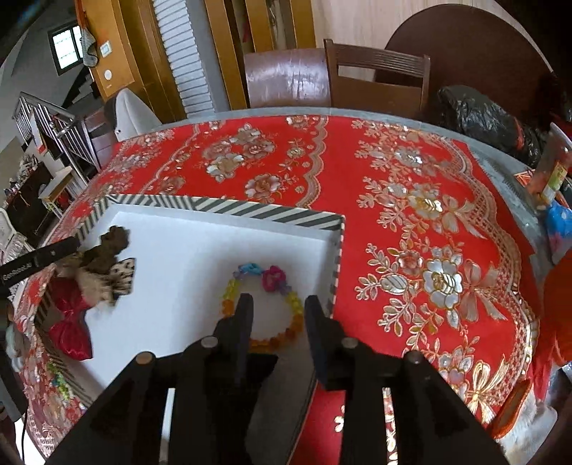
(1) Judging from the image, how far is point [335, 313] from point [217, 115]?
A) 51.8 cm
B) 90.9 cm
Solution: A
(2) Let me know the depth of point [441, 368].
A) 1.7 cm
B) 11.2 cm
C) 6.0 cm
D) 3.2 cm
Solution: B
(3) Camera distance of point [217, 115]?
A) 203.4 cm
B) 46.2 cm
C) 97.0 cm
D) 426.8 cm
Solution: B
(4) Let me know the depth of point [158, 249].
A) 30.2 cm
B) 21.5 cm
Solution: B
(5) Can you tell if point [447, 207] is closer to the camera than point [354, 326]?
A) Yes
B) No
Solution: B
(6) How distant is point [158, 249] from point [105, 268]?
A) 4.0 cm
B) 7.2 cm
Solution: B
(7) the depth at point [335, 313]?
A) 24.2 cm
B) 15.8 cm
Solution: B
